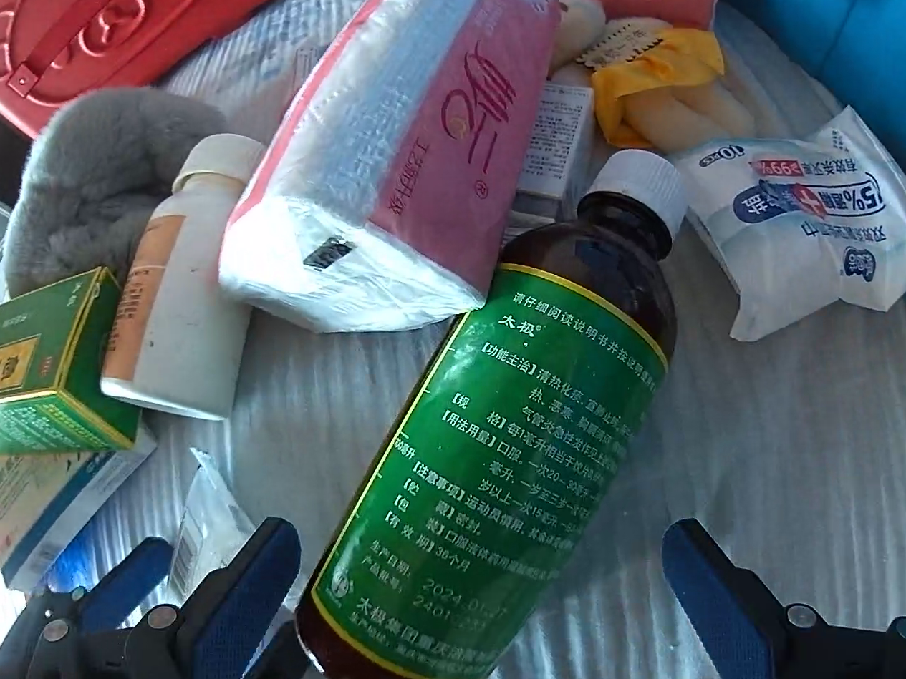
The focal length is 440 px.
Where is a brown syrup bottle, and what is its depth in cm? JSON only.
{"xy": [511, 434], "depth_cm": 7.9}
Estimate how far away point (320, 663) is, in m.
0.07
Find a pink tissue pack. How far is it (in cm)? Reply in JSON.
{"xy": [405, 142], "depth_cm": 7.3}
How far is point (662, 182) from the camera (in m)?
0.10
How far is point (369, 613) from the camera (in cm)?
7.4
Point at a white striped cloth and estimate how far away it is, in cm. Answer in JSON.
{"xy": [812, 477], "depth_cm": 10.4}
